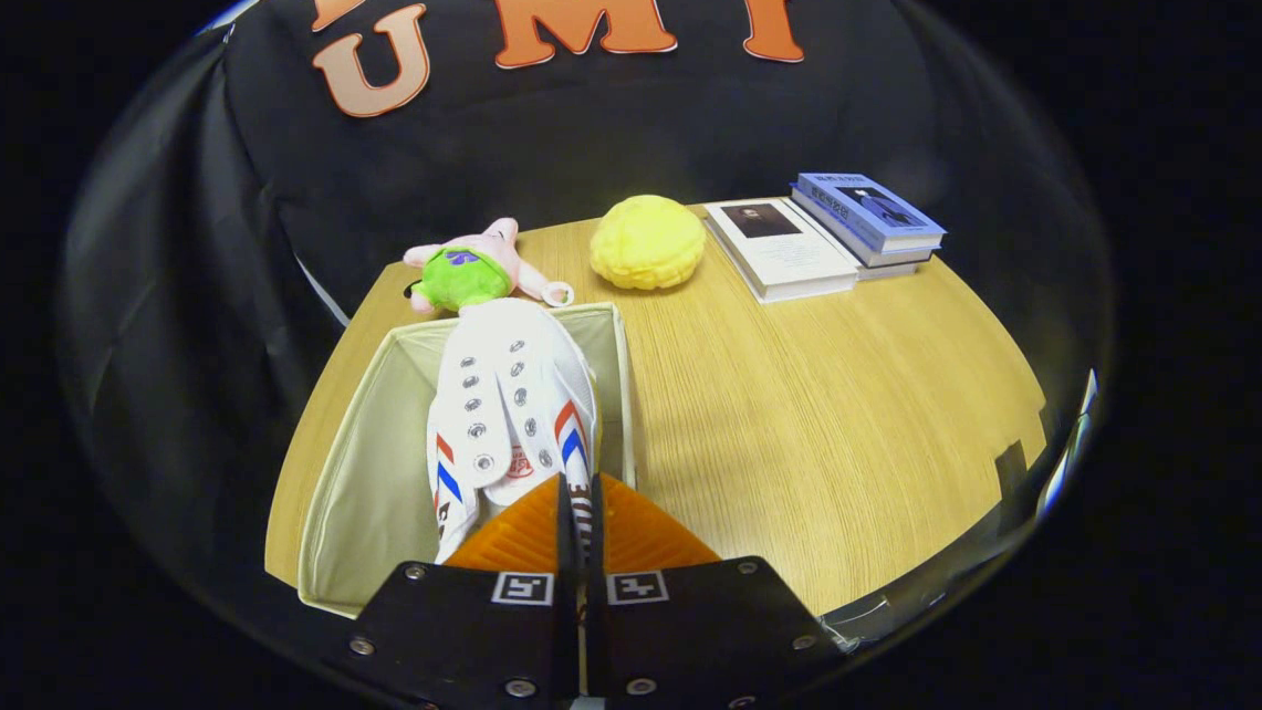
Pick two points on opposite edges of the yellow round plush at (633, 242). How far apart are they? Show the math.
Real size ≈ 15.4 cm
Opposite edges: (591, 242), (703, 242)
Size in pixels = 703 - 591 = 112 px
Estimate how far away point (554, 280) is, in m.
0.58
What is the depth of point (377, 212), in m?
0.75
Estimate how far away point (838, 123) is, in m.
0.56
